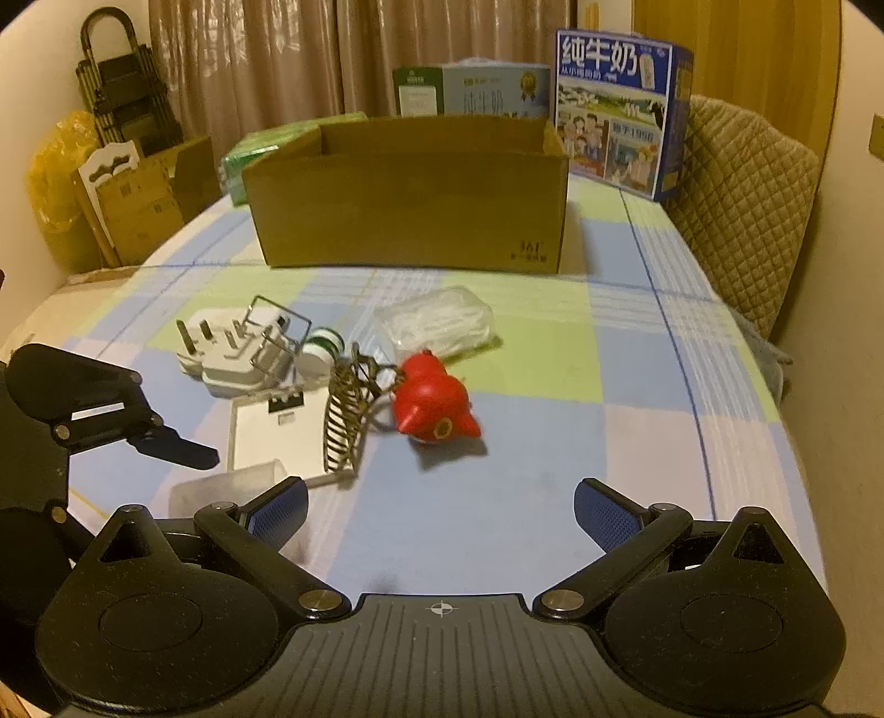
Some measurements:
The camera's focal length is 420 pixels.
(1) If claim one is that the red toy is narrower than the cardboard box at 468,193 and claim two is that the red toy is wider than the cardboard box at 468,193, which is mistaken, claim two or claim one?
Options: claim one | claim two
Solution: claim two
(2) Which would use up more space in a suitcase: the cardboard box at 468,193 or the red toy?
Options: the cardboard box | the red toy
Solution: the cardboard box
